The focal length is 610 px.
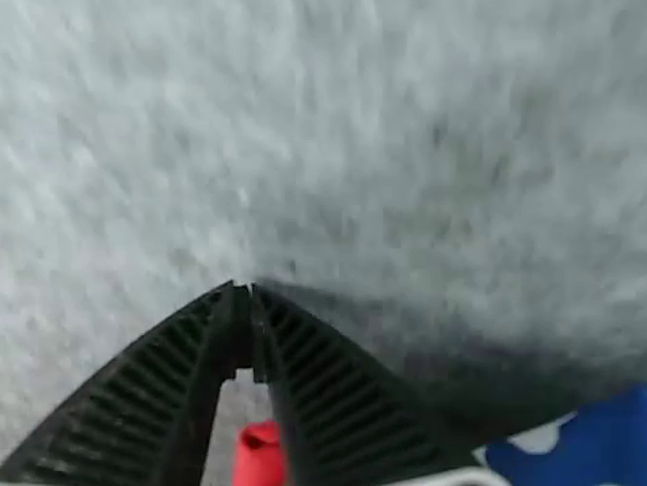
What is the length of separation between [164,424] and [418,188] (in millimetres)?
56

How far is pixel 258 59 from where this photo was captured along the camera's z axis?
96mm

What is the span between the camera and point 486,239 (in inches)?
4.36

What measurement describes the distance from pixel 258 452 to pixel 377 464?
0.08m

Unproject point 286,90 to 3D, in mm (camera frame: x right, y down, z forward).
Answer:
(-6, -25, 99)

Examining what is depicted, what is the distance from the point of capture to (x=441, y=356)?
0.13 m

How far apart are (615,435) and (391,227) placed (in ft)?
0.20

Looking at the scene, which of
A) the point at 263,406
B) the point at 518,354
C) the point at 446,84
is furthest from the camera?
the point at 263,406

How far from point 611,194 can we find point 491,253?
0.071 feet

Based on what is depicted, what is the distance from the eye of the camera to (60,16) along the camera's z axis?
0.324 ft

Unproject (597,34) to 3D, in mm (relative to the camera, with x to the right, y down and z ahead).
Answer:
(36, -28, 83)

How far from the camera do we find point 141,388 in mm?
99

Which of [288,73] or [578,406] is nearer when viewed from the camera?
[288,73]

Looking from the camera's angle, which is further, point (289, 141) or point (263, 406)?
point (263, 406)

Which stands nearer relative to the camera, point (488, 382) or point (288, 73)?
point (288, 73)

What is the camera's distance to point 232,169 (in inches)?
4.44

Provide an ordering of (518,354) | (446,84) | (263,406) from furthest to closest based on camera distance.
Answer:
(263,406) → (518,354) → (446,84)

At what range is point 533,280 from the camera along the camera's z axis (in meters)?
0.12

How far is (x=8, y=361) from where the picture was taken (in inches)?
6.93

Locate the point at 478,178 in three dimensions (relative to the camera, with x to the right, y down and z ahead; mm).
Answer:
(25, -11, 103)

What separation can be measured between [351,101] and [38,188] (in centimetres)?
7.2

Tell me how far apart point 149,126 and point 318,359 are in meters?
0.05

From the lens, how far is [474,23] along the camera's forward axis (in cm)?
8.6
